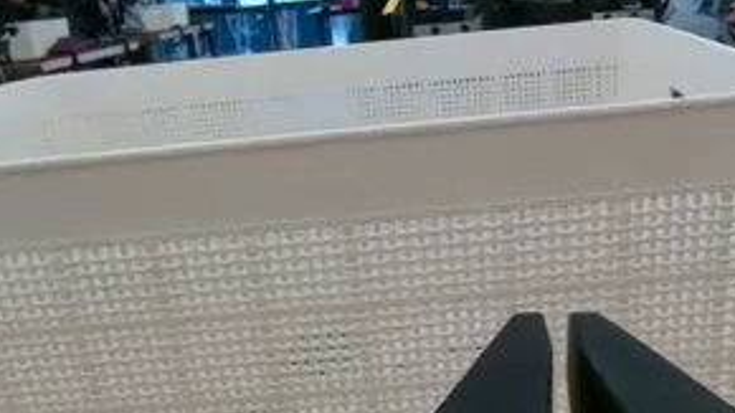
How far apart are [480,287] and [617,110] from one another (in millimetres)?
62

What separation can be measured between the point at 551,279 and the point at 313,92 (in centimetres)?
29.9

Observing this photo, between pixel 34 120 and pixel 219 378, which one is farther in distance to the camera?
pixel 34 120

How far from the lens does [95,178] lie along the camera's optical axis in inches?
8.96

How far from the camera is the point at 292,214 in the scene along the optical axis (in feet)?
0.742

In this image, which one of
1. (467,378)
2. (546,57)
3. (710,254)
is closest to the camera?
(467,378)

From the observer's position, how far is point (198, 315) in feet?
0.787

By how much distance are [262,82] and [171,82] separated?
0.180 ft

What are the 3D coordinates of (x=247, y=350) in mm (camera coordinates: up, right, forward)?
(-41, -34, 243)

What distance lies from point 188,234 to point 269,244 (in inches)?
0.87

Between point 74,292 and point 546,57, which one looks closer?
point 74,292

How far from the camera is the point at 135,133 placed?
515 millimetres

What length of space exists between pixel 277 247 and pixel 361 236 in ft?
0.076

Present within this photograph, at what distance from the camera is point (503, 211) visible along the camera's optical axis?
0.723ft

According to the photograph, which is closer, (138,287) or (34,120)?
(138,287)

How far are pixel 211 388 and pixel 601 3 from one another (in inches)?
17.08

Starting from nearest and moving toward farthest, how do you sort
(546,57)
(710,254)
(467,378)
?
(467,378), (710,254), (546,57)

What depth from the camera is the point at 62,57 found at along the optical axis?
4294 mm

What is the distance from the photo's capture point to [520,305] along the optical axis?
23.0cm

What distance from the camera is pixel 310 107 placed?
19.74 inches

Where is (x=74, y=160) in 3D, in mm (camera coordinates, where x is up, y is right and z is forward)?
(12, -76, 227)

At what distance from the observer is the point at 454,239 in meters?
0.225

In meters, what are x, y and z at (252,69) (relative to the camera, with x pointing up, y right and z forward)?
(0.082, -0.067, 0.503)
